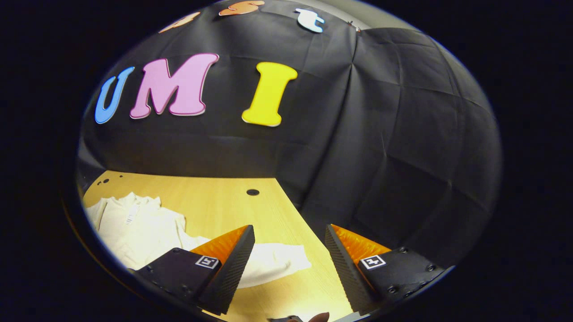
From where this photo was taken, how far away is the surface at <387, 121>?
1: 51.1cm
2: 96.3cm
1
From where this photo was taken, how far away is the surface at <173, 120>?
1: 21.0cm
2: 82.5cm
3: 41.6cm
4: 163.8cm
3
From where this photo was taken, how far away is the table at <215, 201>?
1: 43.8cm
2: 71.4cm
1
From where this photo was taken, how far away is the surface at <197, 79>?
1: 22.0cm
2: 37.7cm
2
From where this photo was taken, how far away is the surface at <255, 81>?
1: 179.9cm
2: 92.6cm
3: 47.7cm
4: 24.5cm
3
From where this photo was taken, how far away is the surface at <351, 204>?
1: 187.2cm
2: 63.0cm
3: 90.5cm
4: 130.2cm
2
Of the two, the surface at <336, 141> and the surface at <235, 128>, which one is farther back?
1: the surface at <336, 141>
2: the surface at <235, 128>
1
